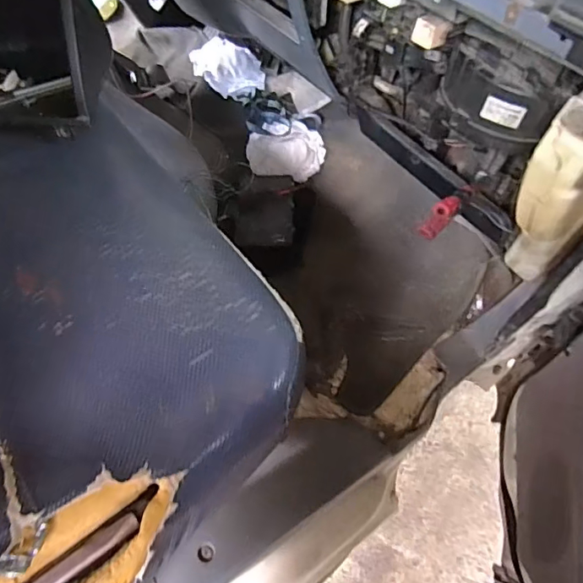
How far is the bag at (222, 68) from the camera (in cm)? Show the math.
Opposite edges: (204, 43), (263, 91)
Physical span ≈ 17.2 cm
Apparent span = √((263 - 204)² + (91 - 43)²) = 76 px
Focal length ≈ 490 px
Depth = focal length · physical span / apparent span = 490 · 17.2 / 76 = 110.9 cm
